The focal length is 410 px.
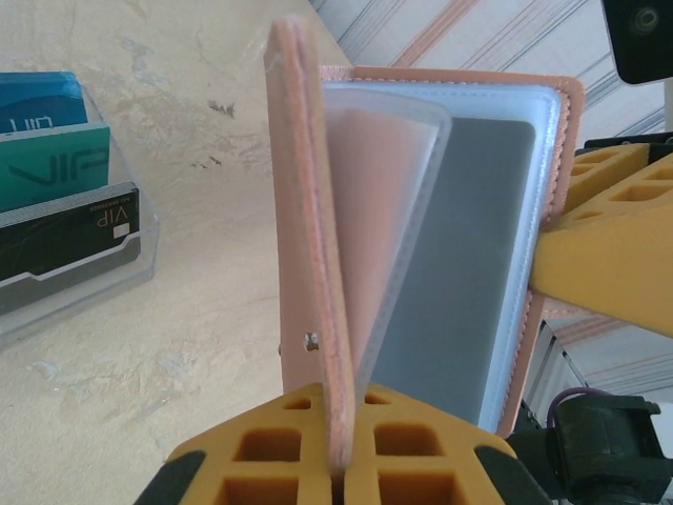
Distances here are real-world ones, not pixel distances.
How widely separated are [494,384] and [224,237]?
0.278m

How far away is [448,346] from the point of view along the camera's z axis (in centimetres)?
11.3

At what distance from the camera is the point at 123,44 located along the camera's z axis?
1.248 feet

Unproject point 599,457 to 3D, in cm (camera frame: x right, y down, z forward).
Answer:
(22.1, 17.1, 33.4)

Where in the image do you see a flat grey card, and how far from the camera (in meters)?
(463,253), 0.105 meters

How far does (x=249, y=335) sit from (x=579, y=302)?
261mm

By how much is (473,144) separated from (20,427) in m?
0.256

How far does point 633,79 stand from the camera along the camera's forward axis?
0.151 metres

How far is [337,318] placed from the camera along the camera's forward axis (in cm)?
5.8

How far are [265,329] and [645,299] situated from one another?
27.7 centimetres

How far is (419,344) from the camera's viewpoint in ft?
0.374

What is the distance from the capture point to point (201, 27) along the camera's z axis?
0.467 metres

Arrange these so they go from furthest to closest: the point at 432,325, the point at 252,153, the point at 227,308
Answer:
the point at 252,153 > the point at 227,308 > the point at 432,325

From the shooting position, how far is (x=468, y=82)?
0.315ft

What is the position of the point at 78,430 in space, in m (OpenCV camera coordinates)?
(-0.142, 0.101, 0.226)

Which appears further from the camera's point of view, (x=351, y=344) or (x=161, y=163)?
(x=161, y=163)

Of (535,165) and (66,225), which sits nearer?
(535,165)

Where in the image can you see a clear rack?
(105,284)

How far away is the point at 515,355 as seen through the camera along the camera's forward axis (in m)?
0.114
